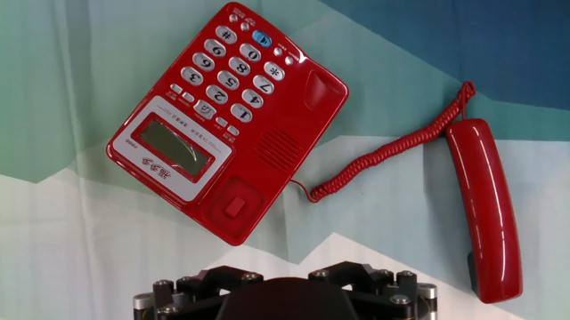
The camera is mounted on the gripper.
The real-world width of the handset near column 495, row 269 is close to five centimetres.
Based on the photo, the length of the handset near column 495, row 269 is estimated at nineteen centimetres.
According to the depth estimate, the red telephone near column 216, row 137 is thirty-nine centimetres from the camera.
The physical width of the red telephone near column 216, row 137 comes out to sixteen centimetres.
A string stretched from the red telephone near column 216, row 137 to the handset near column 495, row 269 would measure thirty-one centimetres.
